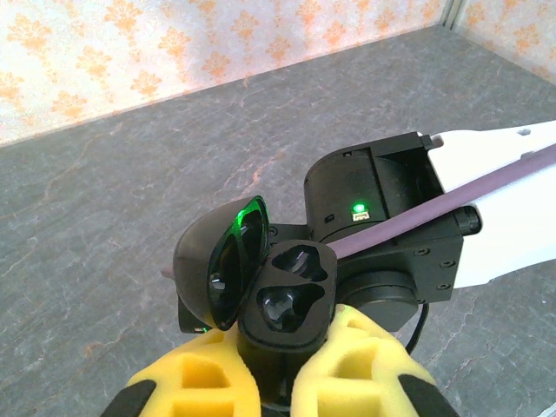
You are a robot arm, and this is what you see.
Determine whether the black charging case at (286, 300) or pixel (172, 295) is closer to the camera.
the black charging case at (286, 300)

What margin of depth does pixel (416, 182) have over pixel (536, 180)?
3 centimeters

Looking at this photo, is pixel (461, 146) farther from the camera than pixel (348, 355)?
yes

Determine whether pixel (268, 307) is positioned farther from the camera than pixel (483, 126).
no

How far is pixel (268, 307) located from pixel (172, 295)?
37 centimeters

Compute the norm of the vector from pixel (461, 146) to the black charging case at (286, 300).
12 centimeters

